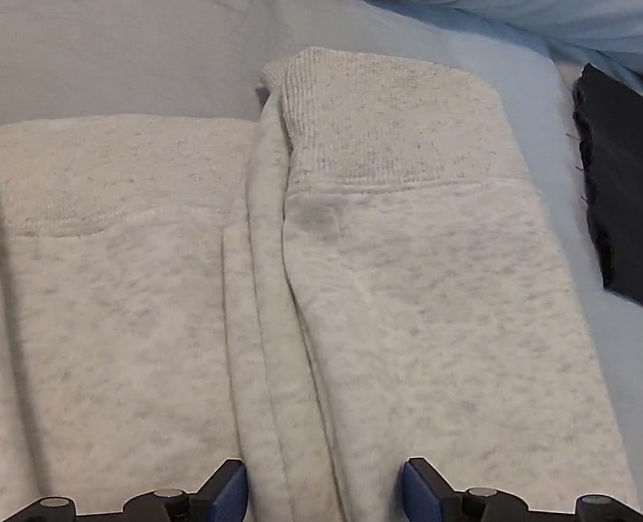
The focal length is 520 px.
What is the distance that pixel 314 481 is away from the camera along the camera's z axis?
0.144 meters

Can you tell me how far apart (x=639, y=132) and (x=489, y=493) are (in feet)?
1.264

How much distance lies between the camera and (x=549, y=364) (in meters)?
0.176

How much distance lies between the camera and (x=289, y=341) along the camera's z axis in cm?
16.4

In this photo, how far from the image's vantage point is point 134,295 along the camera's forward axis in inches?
6.62

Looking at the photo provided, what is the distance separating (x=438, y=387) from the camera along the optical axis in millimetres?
161

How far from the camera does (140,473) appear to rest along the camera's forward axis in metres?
0.141

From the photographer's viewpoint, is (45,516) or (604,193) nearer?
(45,516)

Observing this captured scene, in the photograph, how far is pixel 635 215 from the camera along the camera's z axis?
12.31 inches

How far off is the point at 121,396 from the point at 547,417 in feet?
0.473

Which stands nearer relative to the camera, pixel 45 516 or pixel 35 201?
pixel 45 516

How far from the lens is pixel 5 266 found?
15.8cm

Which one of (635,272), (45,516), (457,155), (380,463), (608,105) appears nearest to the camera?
(45,516)

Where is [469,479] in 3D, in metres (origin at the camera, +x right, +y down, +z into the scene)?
(0.047, 0.067, 0.148)

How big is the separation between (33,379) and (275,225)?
0.097m

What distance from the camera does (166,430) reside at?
0.150 metres

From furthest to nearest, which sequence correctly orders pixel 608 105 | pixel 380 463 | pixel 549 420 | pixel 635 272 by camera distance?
pixel 608 105, pixel 635 272, pixel 549 420, pixel 380 463

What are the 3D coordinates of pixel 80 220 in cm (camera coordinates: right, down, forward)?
(-8.7, -1.7, 17.5)

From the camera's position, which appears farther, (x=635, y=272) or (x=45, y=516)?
(x=635, y=272)

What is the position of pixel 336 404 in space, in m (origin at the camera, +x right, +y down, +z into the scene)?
(0.004, 0.042, 0.149)

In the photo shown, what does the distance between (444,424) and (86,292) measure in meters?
0.127

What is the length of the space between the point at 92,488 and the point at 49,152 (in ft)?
0.427

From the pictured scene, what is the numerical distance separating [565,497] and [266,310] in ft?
0.401
